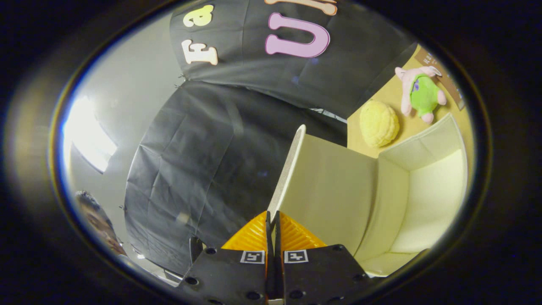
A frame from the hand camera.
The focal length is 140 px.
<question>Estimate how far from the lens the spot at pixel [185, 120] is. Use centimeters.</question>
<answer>71.3 centimeters.</answer>
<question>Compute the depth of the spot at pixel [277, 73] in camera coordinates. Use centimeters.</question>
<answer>65.8 centimeters.</answer>
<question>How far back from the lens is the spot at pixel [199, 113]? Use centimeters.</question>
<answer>73.7 centimeters.</answer>
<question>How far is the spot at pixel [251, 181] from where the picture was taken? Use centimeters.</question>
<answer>64.6 centimeters.</answer>
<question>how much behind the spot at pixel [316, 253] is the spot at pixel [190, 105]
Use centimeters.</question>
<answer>69.0 centimeters.</answer>
